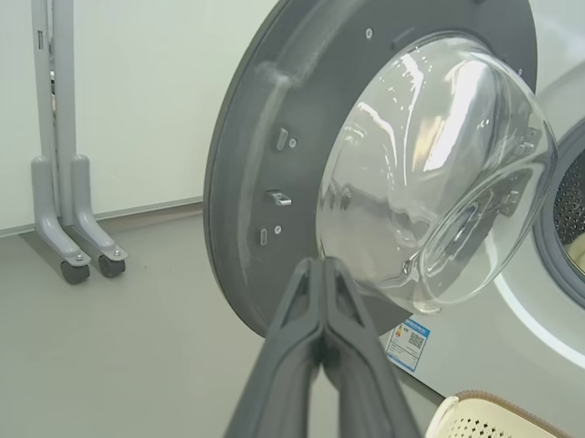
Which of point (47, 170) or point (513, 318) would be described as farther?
point (47, 170)

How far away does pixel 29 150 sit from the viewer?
885mm

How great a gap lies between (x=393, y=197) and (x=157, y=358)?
0.58 metres

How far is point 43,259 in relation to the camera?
963 millimetres

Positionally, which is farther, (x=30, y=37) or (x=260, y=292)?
(x=30, y=37)

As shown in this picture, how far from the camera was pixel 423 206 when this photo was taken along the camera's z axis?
36.0 cm

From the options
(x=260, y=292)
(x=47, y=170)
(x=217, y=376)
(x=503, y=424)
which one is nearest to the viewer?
(x=260, y=292)

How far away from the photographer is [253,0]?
100.7 cm

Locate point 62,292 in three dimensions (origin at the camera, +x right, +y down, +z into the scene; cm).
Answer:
(-47.7, 15.5, 87.1)

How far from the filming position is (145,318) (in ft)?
2.77

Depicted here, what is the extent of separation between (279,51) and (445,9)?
158 millimetres

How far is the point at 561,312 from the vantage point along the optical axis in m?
0.57

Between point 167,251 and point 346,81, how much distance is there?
881mm

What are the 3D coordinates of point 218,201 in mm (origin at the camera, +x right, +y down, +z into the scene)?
(-54, -13, 305)

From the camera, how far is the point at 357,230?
35.8 cm

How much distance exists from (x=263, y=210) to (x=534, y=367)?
0.55 meters

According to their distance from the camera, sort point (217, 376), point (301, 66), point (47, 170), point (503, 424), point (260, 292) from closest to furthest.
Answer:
point (301, 66) < point (260, 292) < point (503, 424) < point (217, 376) < point (47, 170)

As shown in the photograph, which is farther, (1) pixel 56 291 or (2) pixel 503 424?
(1) pixel 56 291

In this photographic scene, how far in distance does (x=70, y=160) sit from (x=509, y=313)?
0.94 m

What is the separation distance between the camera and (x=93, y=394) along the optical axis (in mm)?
663

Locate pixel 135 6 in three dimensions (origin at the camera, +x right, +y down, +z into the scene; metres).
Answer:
(-0.331, -0.453, 0.863)

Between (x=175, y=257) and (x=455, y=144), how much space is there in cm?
85.6

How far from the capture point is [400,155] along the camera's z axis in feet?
1.12
